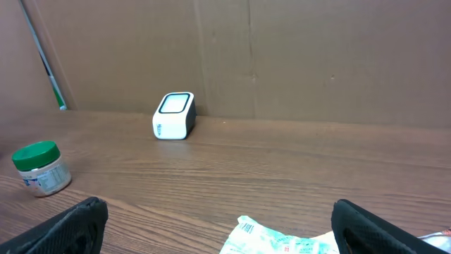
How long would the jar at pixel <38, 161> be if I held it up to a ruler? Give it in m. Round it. 0.10
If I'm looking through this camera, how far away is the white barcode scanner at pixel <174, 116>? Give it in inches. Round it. 22
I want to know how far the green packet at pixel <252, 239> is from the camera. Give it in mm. 269
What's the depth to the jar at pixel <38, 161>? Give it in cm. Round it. 39
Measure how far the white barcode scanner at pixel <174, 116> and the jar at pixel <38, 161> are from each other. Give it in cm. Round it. 28
